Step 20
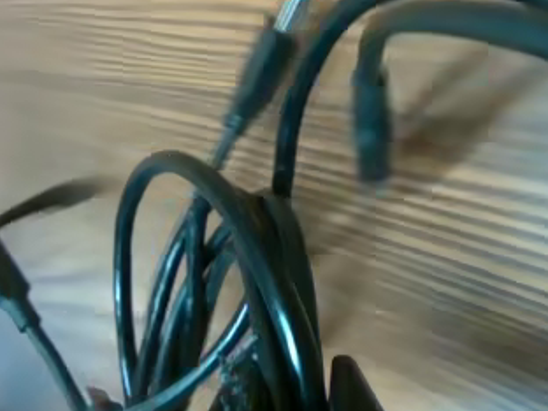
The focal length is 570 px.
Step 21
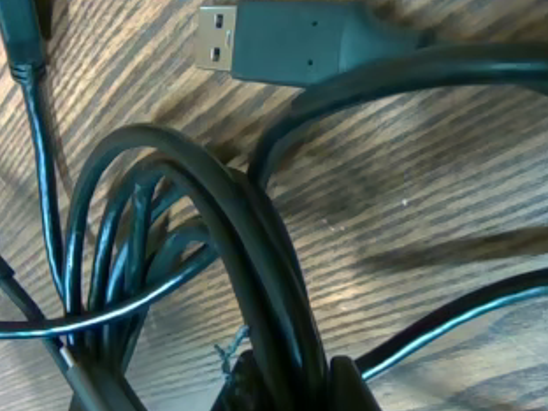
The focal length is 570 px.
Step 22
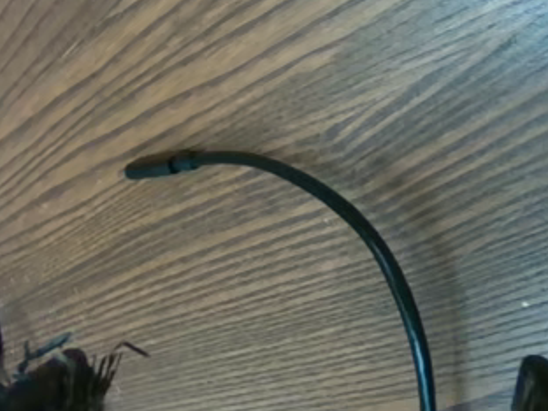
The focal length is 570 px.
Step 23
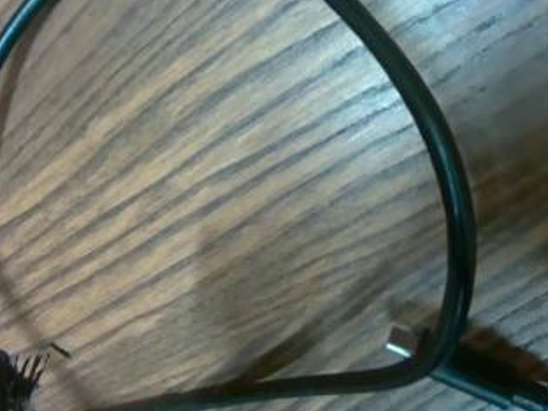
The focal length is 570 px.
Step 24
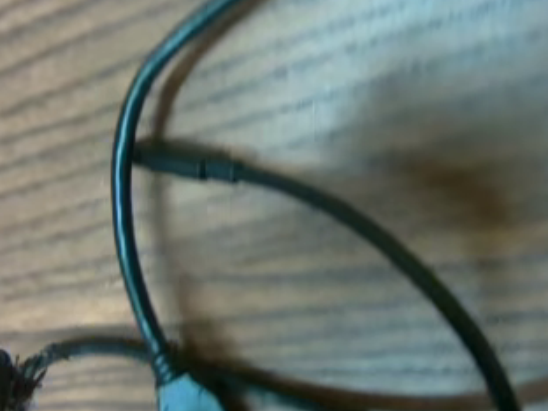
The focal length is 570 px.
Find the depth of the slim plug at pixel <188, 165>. about 14.7 centimeters
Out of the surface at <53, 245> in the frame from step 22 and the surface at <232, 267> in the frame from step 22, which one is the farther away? the surface at <53, 245> in the frame from step 22
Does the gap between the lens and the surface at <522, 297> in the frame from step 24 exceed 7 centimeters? yes
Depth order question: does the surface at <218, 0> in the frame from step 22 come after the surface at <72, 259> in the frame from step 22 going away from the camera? no
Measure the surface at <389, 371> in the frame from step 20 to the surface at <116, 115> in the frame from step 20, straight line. about 16.5 centimeters
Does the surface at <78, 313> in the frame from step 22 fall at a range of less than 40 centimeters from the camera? yes
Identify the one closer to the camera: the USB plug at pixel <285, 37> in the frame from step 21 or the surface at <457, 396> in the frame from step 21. the USB plug at pixel <285, 37> in the frame from step 21
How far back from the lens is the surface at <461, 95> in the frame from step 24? about 12.8 centimeters
